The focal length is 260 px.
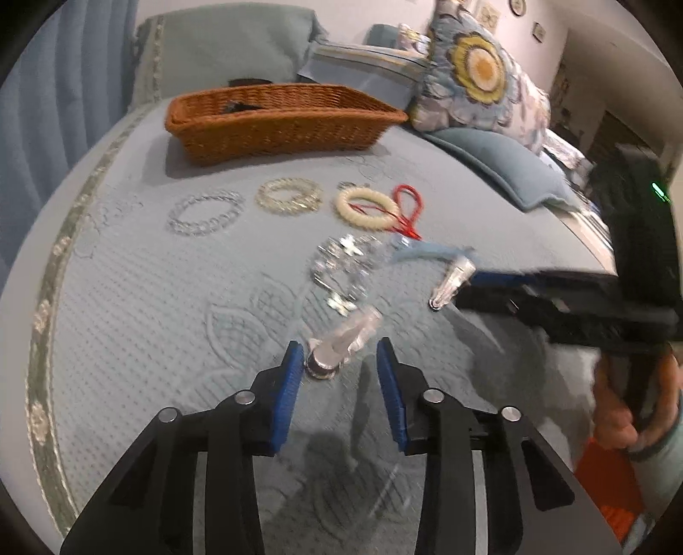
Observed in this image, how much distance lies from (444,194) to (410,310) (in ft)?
0.608

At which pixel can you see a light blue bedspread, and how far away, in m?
(150, 299), 0.128 m

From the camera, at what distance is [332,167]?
10.43 inches

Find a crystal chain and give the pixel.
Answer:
[344,269]

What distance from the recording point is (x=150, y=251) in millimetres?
151

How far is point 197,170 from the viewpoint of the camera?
227 mm

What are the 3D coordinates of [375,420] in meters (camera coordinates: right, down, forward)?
(0.017, 0.067, 0.114)

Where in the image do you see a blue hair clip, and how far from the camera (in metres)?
(431, 252), 0.191 metres

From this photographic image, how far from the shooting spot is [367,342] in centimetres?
14.0

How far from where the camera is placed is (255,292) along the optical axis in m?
0.147

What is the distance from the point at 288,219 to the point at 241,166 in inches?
4.23

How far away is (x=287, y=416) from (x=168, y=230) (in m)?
0.167

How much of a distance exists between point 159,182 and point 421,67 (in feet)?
2.092

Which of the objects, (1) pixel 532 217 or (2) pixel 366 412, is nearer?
(2) pixel 366 412

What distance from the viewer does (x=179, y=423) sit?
0.200ft

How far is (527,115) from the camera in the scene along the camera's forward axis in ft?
1.571

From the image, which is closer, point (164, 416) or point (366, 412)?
point (164, 416)

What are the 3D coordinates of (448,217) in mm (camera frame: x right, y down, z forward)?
(108, -65, 243)

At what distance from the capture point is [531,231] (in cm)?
31.0

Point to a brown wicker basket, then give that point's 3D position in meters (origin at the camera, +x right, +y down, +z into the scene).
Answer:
[278,120], at (-0.061, -0.157, 0.214)

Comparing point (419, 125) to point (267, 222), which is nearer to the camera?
point (267, 222)

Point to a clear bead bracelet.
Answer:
(205, 212)

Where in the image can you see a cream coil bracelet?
(367, 208)
